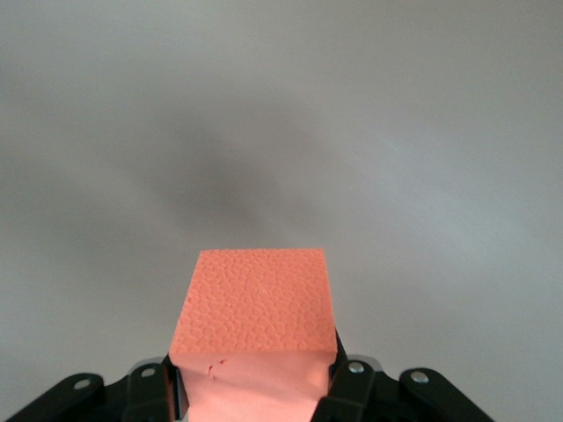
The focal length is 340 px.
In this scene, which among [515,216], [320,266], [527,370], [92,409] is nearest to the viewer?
[92,409]

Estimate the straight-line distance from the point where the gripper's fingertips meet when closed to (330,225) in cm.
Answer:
19.0

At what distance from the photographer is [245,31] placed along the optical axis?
0.31 m

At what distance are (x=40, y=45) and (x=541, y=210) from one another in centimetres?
50.9

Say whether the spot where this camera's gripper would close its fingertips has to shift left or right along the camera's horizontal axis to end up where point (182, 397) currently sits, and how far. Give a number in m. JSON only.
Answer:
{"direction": "left", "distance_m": 0.028}

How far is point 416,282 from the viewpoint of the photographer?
339mm

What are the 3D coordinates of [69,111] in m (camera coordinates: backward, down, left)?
(-0.347, -0.104, 0.221)

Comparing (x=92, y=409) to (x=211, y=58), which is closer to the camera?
(x=92, y=409)

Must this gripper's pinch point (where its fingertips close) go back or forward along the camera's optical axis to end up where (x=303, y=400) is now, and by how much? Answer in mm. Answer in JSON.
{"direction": "back", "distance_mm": 36}

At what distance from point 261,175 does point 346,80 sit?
0.12 meters

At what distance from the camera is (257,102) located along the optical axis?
0.33 m

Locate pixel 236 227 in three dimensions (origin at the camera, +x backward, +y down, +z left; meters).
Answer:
(-0.351, 0.015, 0.049)

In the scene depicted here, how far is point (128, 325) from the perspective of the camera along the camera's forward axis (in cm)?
39.0

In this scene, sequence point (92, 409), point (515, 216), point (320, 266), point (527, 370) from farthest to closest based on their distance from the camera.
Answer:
1. point (527, 370)
2. point (515, 216)
3. point (320, 266)
4. point (92, 409)

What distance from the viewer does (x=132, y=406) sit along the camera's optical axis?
0.294ft

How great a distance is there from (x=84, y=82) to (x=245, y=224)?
21.7 centimetres

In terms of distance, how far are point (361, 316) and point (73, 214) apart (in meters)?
0.33

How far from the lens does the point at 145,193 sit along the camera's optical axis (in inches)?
14.03

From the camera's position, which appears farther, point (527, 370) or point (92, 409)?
point (527, 370)

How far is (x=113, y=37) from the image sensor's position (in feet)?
1.07

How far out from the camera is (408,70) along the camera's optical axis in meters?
0.30

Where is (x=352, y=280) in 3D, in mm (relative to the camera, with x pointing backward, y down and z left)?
(-347, 69, -70)

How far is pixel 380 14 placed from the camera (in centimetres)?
29.7

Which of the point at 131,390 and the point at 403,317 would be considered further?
the point at 403,317

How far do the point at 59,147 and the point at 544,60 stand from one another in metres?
0.47

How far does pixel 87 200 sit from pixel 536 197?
0.45 metres

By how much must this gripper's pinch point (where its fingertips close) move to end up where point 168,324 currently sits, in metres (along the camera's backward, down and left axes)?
(-0.219, 0.068, 0.119)
